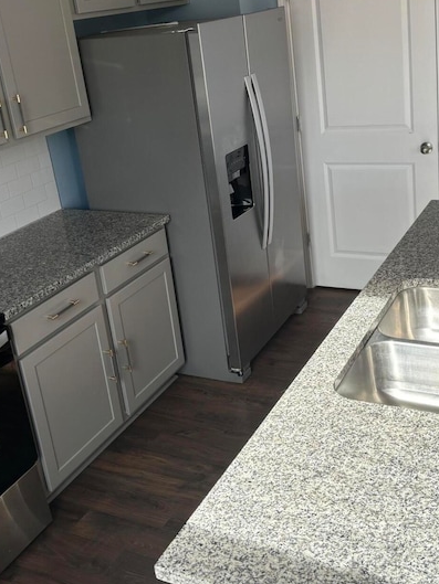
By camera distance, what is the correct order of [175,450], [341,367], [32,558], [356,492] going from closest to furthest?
[356,492] → [341,367] → [32,558] → [175,450]

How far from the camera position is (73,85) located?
10.3 feet

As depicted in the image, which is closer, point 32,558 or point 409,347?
point 409,347

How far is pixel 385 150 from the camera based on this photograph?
13.0 ft

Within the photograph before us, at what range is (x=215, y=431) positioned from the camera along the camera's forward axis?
3.23 metres

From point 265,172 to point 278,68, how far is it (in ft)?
2.01

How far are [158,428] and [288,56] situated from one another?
2.00 metres

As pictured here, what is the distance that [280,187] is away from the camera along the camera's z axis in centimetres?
376

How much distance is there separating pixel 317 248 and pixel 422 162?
85cm

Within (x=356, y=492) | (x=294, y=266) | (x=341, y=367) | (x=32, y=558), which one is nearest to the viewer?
(x=356, y=492)

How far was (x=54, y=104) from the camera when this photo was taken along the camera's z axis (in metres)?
3.03

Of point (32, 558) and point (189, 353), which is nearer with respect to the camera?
point (32, 558)

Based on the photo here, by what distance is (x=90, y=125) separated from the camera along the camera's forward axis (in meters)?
3.38

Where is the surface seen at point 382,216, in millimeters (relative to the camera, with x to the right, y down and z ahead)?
(942, -436, 4134)

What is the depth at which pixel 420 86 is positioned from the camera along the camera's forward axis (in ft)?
12.2

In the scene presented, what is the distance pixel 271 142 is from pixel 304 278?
90 cm

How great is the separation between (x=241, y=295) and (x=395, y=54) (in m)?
1.54

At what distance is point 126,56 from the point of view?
3133 mm

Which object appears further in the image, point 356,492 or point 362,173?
point 362,173

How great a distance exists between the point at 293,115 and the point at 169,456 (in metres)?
1.98

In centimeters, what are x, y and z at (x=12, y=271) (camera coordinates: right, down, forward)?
(-80, -8, 285)

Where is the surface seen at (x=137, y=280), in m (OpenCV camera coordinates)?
(-0.36, -0.05, 3.22)

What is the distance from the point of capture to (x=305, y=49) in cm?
393
